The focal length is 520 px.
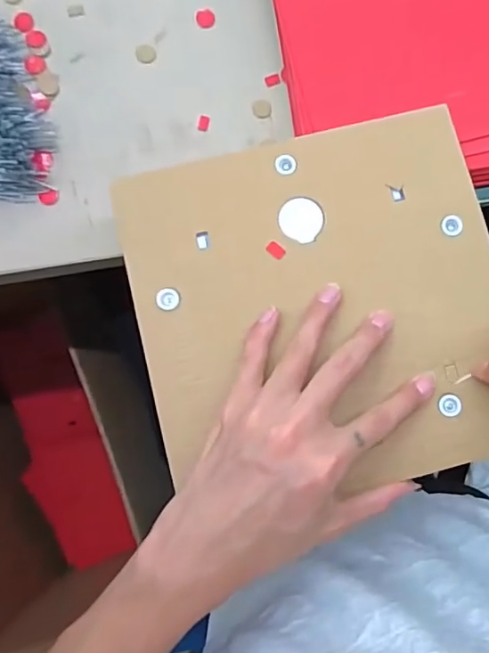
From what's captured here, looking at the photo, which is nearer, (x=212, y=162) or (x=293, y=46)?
(x=212, y=162)

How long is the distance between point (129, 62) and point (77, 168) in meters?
0.09

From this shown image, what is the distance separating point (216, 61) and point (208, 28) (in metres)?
0.03

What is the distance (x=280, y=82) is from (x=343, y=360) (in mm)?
245

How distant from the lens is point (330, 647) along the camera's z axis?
27.1 cm

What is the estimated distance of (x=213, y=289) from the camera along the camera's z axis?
0.33 meters

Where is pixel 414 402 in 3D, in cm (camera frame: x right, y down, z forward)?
(9.7, 4.2, 27.9)

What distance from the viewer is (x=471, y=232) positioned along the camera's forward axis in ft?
1.00

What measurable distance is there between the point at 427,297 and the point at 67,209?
0.27 metres

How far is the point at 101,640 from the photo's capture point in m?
0.28

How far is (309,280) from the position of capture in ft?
1.04

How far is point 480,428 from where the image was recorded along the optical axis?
0.939 ft

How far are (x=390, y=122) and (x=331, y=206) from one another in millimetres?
69

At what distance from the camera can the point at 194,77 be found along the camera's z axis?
0.41m

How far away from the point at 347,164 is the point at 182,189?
104 mm

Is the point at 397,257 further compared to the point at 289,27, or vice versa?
the point at 289,27

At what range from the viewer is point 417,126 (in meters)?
0.32

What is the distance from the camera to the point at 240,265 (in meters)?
0.32

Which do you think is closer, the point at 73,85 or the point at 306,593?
the point at 306,593

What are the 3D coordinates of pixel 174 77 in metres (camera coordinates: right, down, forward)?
(-0.048, -0.189, 0.413)

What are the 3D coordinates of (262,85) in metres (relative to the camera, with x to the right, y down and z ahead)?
(0.018, -0.184, 0.405)
